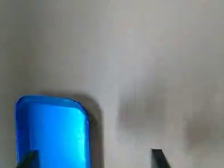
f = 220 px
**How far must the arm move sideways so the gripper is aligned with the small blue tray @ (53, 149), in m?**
0.047 m left

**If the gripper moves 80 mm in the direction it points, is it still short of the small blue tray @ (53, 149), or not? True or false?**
false

